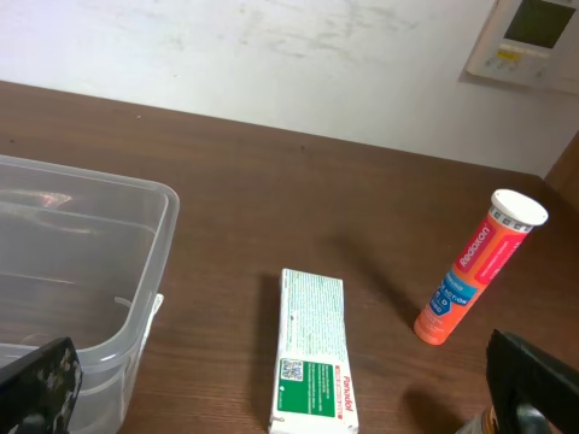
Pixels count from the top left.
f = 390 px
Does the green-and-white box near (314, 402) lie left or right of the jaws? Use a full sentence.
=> Relative to the gripper, the green-and-white box near (314, 402) is on the right.
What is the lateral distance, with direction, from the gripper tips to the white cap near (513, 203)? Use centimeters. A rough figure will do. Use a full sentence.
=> Centering the tool tip on the white cap near (513, 203) calls for a sideways translation of 16 centimeters to the right.
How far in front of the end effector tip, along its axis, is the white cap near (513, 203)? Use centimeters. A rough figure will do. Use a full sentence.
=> The white cap near (513, 203) lies ahead of the gripper tips, along the gripper axis, by 16 centimeters.
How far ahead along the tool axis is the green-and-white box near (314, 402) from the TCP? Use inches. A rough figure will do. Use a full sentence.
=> Ignoring sideways offset, the green-and-white box near (314, 402) is ahead of the fingertips along the gripper's axis by 4 inches.
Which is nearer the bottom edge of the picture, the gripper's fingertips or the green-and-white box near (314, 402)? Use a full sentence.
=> The green-and-white box near (314, 402) is closer to the bottom edge than the gripper's fingertips.
